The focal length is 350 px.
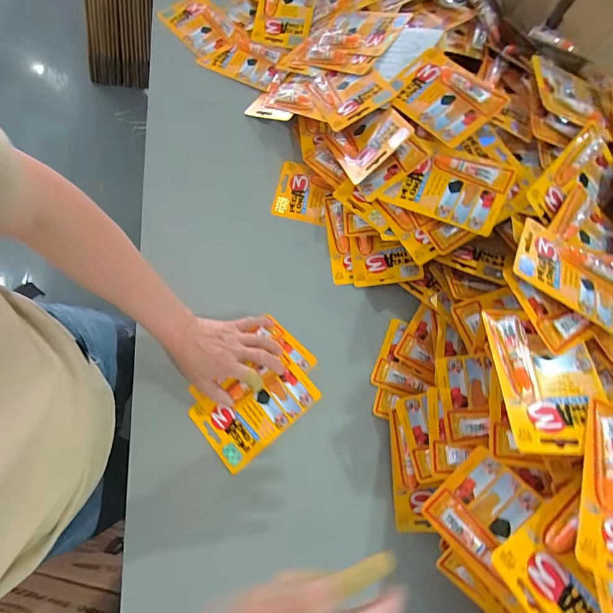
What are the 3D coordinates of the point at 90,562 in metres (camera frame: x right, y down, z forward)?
(-0.508, 0.601, 0.831)

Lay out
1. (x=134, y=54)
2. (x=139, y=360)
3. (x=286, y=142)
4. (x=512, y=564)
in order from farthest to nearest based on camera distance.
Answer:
(x=134, y=54)
(x=286, y=142)
(x=139, y=360)
(x=512, y=564)

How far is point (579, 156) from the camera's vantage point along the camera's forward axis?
0.472 metres

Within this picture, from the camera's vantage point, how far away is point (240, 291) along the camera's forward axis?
100.3cm

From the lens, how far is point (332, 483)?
0.484 m

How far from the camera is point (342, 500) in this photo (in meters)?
0.480

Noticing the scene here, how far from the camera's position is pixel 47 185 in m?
0.313

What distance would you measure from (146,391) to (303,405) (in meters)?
0.229

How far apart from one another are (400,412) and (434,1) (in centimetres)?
69.7

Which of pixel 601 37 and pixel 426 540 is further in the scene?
pixel 601 37

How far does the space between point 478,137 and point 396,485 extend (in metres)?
0.506

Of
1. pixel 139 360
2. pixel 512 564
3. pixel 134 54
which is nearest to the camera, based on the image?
pixel 512 564

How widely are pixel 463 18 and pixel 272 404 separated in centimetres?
70.9

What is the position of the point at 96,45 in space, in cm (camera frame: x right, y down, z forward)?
(-81.5, -101.3, 137.4)

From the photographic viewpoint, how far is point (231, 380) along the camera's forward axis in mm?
511

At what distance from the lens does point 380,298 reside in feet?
1.843

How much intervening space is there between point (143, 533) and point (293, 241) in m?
0.646

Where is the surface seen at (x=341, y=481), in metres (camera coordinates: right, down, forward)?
(0.048, 0.240, 0.484)

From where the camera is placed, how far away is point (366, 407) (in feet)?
1.697

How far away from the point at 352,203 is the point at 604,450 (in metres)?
0.428

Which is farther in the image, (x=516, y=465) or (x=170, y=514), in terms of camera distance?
(x=170, y=514)

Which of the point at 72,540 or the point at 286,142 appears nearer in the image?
the point at 72,540

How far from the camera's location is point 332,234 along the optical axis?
586 millimetres
